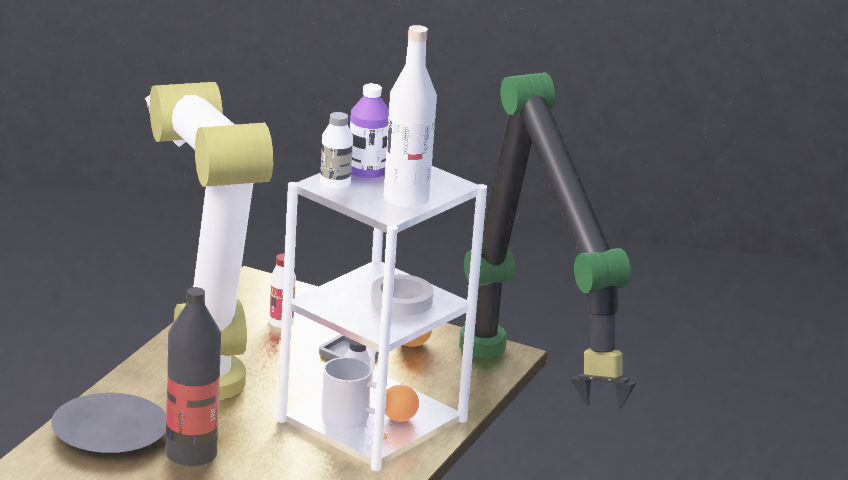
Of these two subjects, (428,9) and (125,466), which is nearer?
(125,466)

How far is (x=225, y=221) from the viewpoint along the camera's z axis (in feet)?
13.411

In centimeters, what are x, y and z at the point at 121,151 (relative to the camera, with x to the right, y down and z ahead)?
(-88.7, -26.0, 712.6)

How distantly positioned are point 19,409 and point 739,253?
2.231 meters

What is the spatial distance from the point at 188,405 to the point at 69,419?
0.262m

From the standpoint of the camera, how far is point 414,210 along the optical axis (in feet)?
13.135

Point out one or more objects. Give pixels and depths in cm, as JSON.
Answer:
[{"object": "bottle", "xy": [411, 128], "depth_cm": 395.0}]

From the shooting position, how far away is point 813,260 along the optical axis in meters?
7.089

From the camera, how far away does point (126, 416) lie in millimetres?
4235

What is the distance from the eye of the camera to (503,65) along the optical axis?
6908 millimetres

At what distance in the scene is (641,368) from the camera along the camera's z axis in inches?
253.54

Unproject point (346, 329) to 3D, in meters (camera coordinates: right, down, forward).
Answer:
(-0.130, 0.151, 4.087)

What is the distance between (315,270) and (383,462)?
269.2 centimetres

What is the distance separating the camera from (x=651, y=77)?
22.597ft

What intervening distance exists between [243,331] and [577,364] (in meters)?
2.279

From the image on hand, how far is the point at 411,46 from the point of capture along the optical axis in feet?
12.844

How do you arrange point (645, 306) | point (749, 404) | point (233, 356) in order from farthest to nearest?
point (645, 306)
point (749, 404)
point (233, 356)
